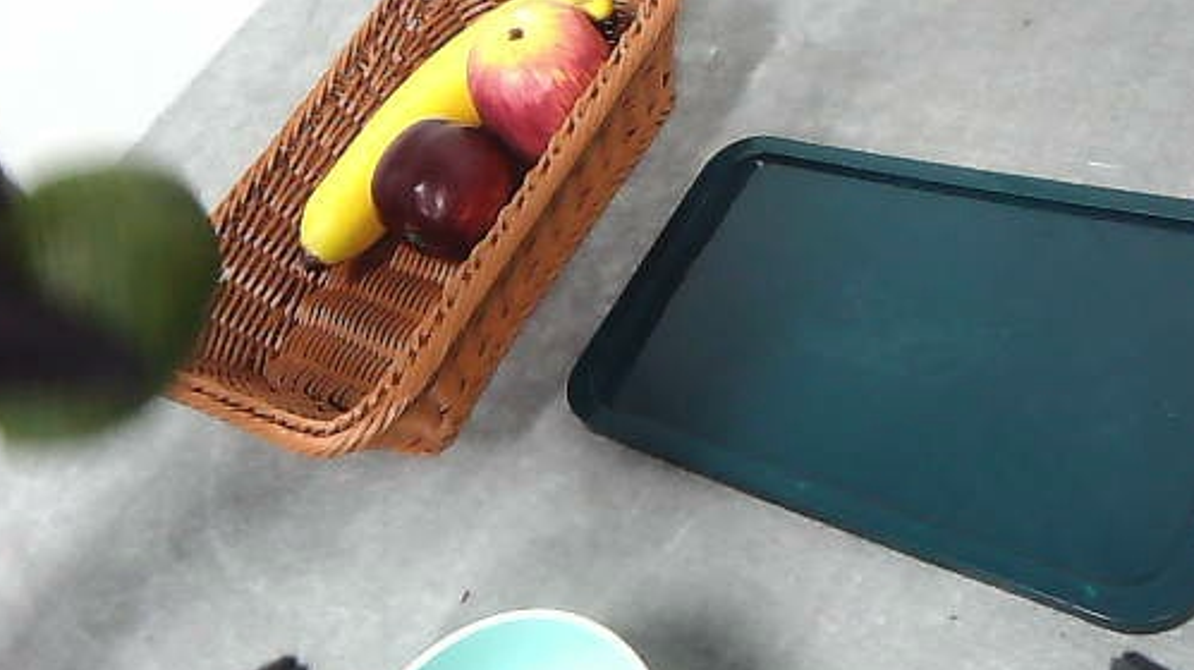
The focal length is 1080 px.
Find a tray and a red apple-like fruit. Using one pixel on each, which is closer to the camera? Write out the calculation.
Tray: at (1027, 384), depth ≈ 38.7 cm
Red apple-like fruit: at (537, 61), depth ≈ 48.8 cm
Depths: 38.7 < 48.8
Closer: tray
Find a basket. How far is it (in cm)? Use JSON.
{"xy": [372, 350], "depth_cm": 52.5}
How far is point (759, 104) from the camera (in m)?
0.524
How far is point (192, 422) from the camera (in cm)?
56.5
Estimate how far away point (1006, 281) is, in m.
0.414
